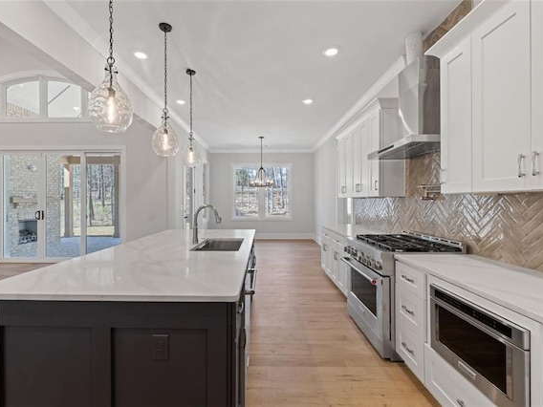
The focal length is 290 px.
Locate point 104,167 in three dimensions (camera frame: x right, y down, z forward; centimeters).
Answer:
(-345, -74, 597)

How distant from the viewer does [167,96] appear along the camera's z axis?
4556 millimetres

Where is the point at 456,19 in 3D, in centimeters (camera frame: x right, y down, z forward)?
(155, -154, 250)

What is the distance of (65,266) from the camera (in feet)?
5.72

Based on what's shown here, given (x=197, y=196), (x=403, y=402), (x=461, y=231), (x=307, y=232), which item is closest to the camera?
(x=403, y=402)

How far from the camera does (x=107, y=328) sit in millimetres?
1275

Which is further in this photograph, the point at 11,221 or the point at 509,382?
the point at 11,221

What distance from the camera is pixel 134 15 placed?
100.0 inches

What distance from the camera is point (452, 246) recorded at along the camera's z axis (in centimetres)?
248

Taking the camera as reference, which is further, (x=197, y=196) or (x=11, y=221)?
(x=197, y=196)

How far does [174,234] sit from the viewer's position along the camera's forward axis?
3339 millimetres

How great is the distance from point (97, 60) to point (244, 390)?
135 inches

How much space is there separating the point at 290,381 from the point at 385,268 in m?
1.14

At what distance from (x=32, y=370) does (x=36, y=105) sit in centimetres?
651

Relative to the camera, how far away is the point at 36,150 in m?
5.76

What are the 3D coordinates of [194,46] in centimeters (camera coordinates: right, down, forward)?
(-80, -164, 304)

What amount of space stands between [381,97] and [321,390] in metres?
3.18

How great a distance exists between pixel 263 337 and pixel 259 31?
9.61 ft

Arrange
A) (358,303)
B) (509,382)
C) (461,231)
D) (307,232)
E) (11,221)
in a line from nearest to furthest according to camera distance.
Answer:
(509,382) → (461,231) → (358,303) → (11,221) → (307,232)

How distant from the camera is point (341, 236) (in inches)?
149

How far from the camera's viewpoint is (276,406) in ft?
6.31

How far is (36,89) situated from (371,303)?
23.8ft

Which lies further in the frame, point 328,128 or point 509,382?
point 328,128
